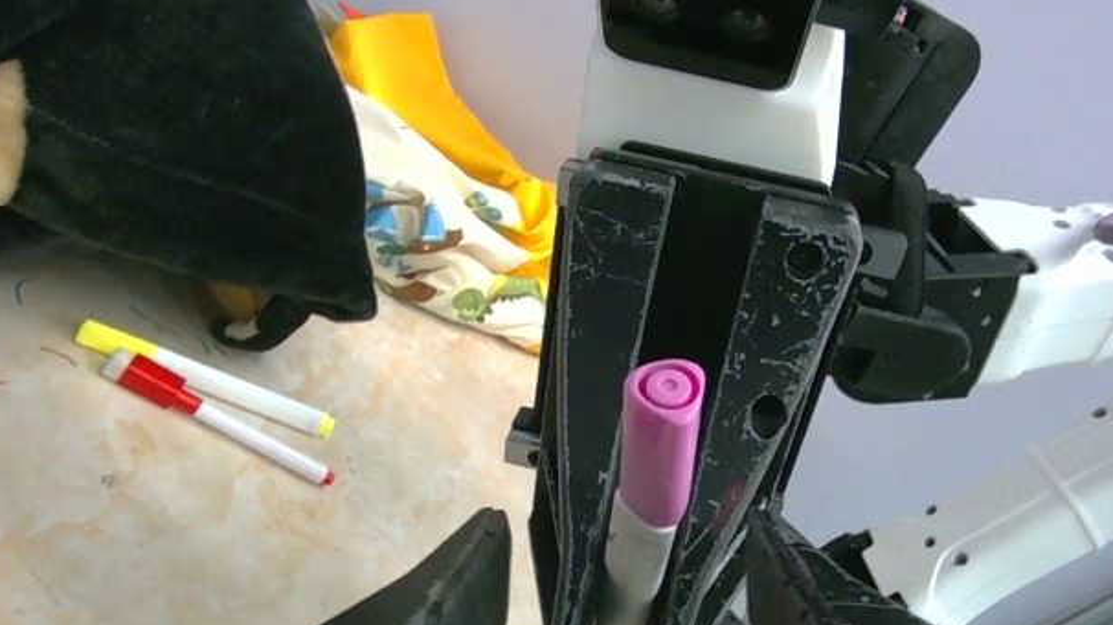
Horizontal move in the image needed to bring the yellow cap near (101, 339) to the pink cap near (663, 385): right.
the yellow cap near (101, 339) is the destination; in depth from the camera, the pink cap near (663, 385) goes farther
